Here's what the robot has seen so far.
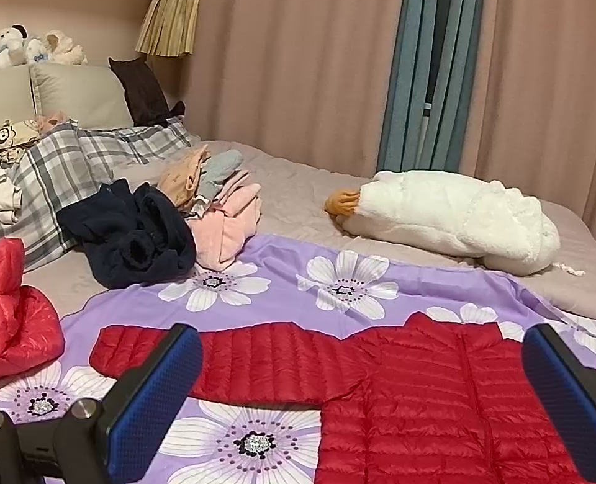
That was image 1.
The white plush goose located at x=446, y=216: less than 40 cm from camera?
No
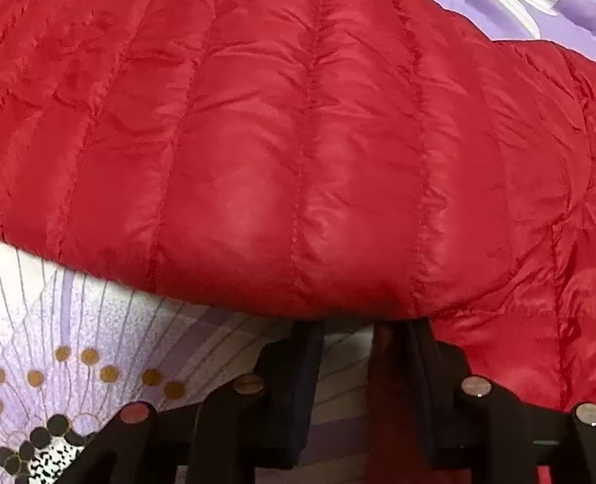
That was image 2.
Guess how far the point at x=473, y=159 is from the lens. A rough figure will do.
10 cm
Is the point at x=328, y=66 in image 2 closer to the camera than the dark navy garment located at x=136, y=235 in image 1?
Yes
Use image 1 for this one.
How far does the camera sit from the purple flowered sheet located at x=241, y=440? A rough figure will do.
42 cm
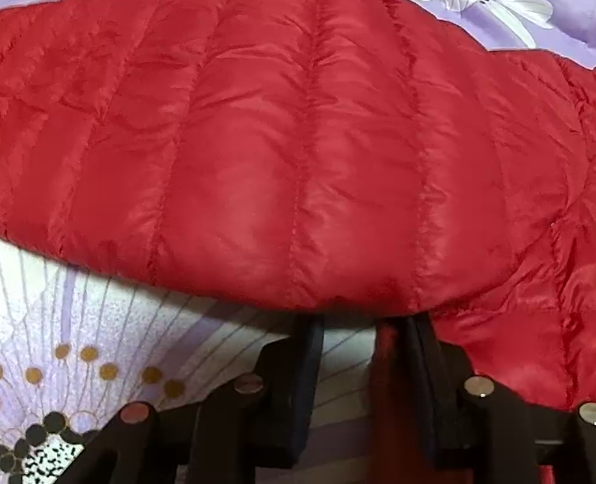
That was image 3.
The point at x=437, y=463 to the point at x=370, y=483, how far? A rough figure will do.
3 cm
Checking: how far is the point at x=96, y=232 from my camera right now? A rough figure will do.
10 cm
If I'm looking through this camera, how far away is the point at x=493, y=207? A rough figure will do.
11 cm
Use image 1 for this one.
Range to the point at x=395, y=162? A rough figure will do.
157 cm
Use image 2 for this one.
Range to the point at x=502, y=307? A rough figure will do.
11 cm
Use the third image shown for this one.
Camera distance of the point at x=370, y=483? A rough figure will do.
9 cm
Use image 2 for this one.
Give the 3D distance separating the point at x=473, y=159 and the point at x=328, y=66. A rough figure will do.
5 cm
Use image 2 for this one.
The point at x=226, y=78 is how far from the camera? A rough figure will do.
9 cm
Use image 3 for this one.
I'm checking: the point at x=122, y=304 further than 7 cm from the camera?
Yes
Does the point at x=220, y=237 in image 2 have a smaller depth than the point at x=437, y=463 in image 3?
No
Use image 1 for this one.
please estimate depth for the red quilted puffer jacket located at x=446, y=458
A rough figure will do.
37 cm
